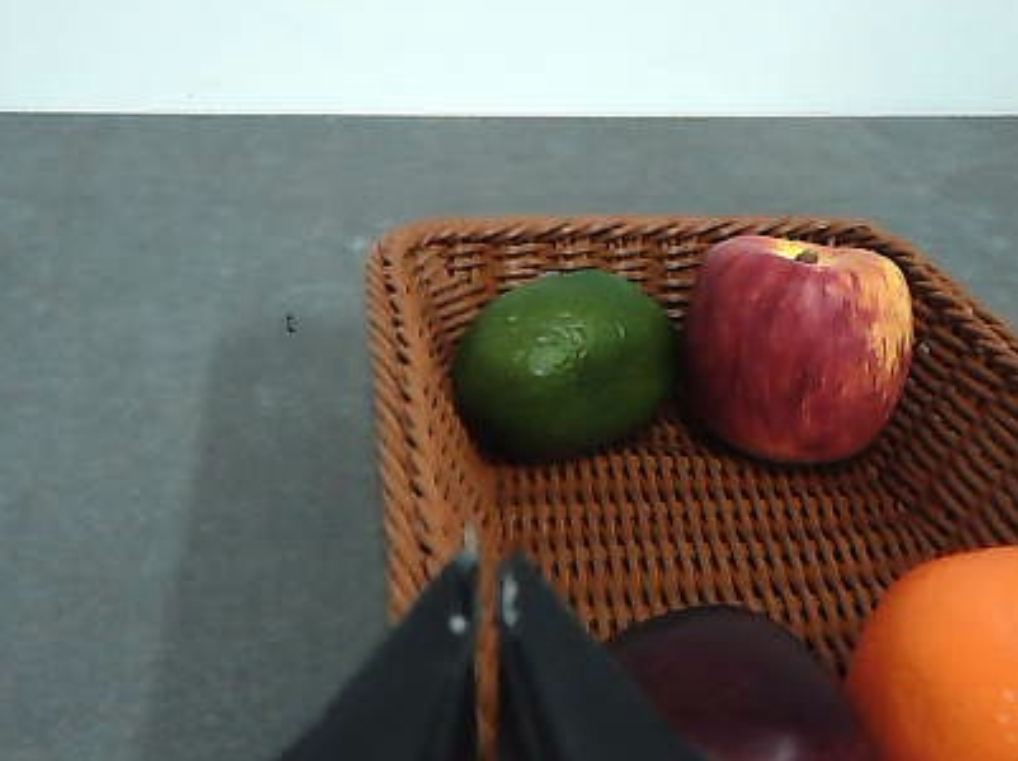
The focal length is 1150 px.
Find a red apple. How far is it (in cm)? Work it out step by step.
Position in the image: (800, 331)
Edges: (686, 337), (907, 366)
Span in the image = sqrt((907 - 686)**2 + (366 - 337)**2) = 223 px
True span ~ 6.7 cm
Depth = focal length * true span / span in the image = 1150 * 6.7 / 223 = 34.6 cm
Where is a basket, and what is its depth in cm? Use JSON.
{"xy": [998, 455], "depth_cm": 33.5}
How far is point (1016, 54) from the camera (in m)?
0.768
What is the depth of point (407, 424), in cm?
29.3
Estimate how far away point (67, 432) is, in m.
0.398
